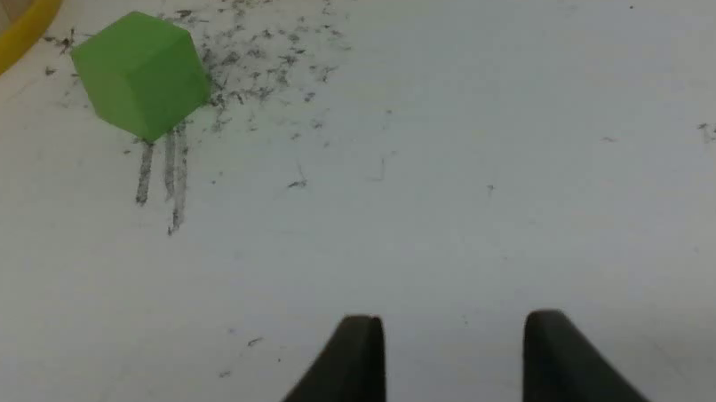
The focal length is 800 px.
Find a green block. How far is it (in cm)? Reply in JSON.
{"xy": [138, 65], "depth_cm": 30.7}
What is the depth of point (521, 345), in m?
0.244
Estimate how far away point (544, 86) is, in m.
0.335
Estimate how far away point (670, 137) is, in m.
0.307
